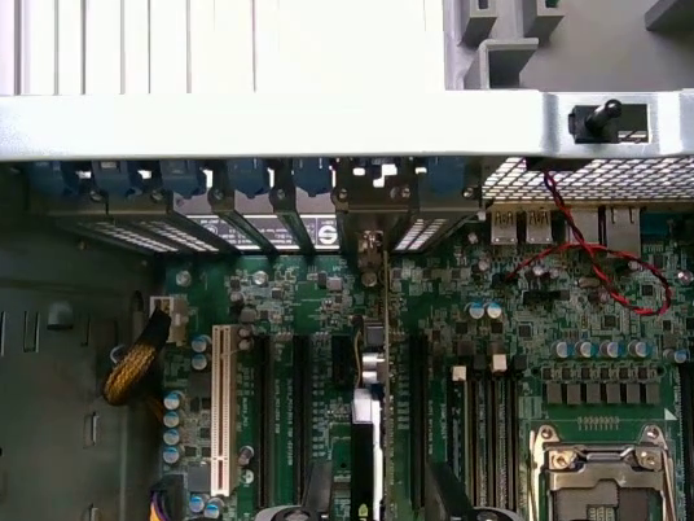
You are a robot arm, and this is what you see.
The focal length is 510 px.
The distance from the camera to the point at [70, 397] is 194 millimetres.
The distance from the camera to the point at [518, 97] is 128 millimetres.
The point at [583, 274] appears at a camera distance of 275 millimetres.
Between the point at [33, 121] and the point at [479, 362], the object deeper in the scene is the point at [479, 362].
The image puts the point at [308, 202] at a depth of 182 millimetres.
